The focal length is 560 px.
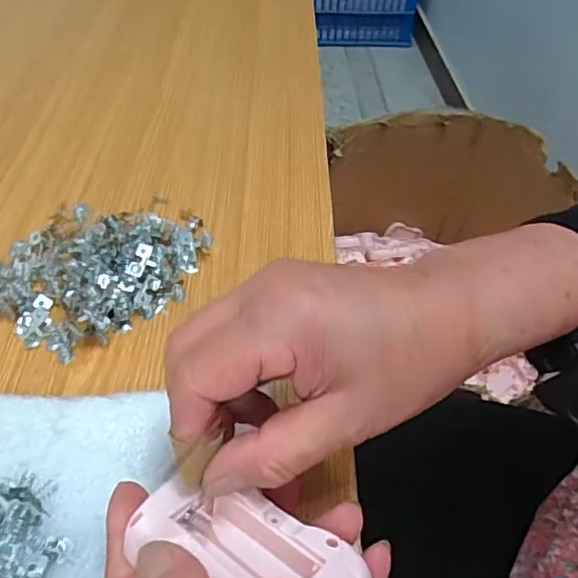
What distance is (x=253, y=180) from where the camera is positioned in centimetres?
43.1

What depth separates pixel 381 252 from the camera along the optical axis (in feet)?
3.72

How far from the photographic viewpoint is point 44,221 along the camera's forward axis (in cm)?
39.5

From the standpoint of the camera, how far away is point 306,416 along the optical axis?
213 millimetres

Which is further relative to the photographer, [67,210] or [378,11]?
[378,11]

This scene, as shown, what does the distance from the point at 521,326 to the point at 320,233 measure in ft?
0.60

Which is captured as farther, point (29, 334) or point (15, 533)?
point (29, 334)

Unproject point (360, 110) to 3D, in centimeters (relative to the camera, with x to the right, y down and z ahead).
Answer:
(24.6, -61.8, 186.2)

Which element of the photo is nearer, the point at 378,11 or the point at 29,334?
the point at 29,334

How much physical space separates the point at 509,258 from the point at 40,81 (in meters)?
0.46

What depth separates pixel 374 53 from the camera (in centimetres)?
203.6

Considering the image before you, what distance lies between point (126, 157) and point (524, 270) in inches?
13.02

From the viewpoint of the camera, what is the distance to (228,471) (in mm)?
216

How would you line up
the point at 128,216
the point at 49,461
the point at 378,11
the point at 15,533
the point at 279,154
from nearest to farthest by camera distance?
the point at 15,533 < the point at 49,461 < the point at 128,216 < the point at 279,154 < the point at 378,11

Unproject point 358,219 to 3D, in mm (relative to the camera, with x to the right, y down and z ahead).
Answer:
(155, -161, 1225)

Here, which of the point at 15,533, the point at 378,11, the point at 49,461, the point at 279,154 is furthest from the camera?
the point at 378,11

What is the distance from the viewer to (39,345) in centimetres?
32.8

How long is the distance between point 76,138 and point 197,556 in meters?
0.37

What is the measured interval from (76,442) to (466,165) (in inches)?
41.61

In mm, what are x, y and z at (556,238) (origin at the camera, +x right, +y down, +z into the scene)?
(129, -26, 266)

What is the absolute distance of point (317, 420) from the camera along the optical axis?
0.21 metres

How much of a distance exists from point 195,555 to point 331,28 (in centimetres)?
208.3

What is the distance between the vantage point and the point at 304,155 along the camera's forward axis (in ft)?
1.48
